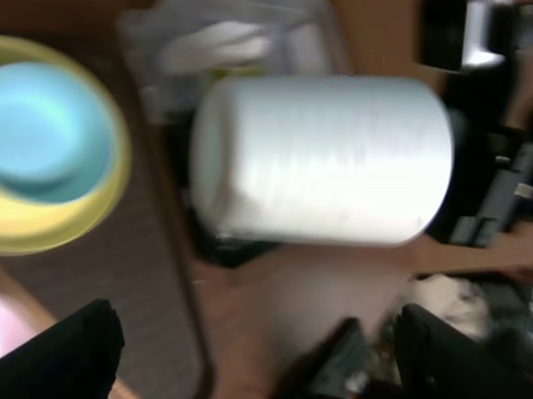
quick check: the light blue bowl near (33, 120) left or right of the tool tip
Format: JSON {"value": "left"}
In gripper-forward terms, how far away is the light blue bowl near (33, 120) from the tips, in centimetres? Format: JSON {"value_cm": 26.5}
